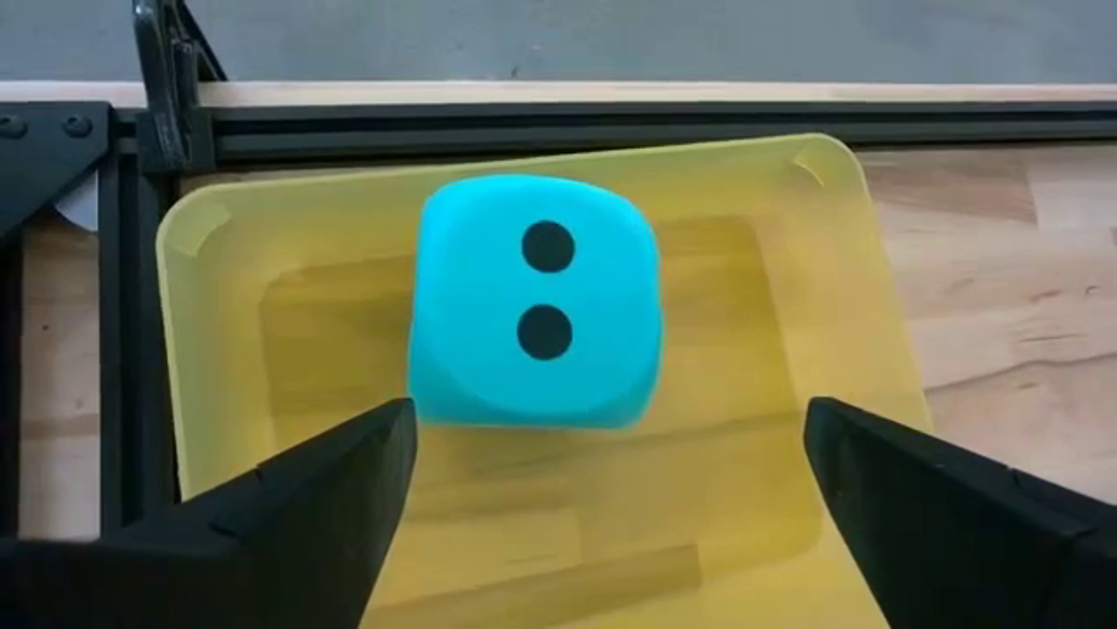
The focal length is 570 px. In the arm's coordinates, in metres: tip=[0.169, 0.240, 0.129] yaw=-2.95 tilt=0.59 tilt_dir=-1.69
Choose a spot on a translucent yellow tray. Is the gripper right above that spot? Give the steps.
Translucent yellow tray: pixel (821, 280)
Where the gripper would land: (556, 425)
Offset right in the image ~ 0.138 m
Offset up in the image ~ 0.069 m
Image right, in the arm's axes = (cos(yaw), sin(yaw)) = (cos(-2.95), sin(-2.95)) = (-0.982, -0.190)
Image up, in the arm's axes = (-sin(yaw), cos(yaw)) = (0.190, -0.982)
Move = offset right * image right + offset up * image up = 0.138 * (-0.982, -0.190) + 0.069 * (0.190, -0.982) = (-0.122, -0.094) m
New position = tip + move = (0.169, 0.240) + (-0.122, -0.094) = (0.047, 0.146) m
Distance to move = sqrt((-0.122)**2 + (-0.094)**2) = 0.154 m
Lined up (within 0.02 m)? 0.154 >= 0.02, so no
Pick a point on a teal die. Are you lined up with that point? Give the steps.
Teal die: pixel (534, 301)
Where the gripper would land: (556, 425)
Offset right in the image ~ -0.007 m
Offset up in the image ~ 0.037 m
Image right, in the arm's axes = (cos(yaw), sin(yaw)) = (cos(-2.95), sin(-2.95)) = (-0.982, -0.190)
Image up, in the arm's axes = (-sin(yaw), cos(yaw)) = (0.190, -0.982)
Move = offset right * image right + offset up * image up = -0.007 * (-0.982, -0.190) + 0.037 * (0.190, -0.982) = (0.014, -0.035) m
New position = tip + move = (0.169, 0.240) + (0.014, -0.035) = (0.183, 0.205) m
Distance to move = sqrt(0.014**2 + (-0.035)**2) = 0.038 m
Lined up (within 0.02 m)? 0.038 >= 0.02, so no
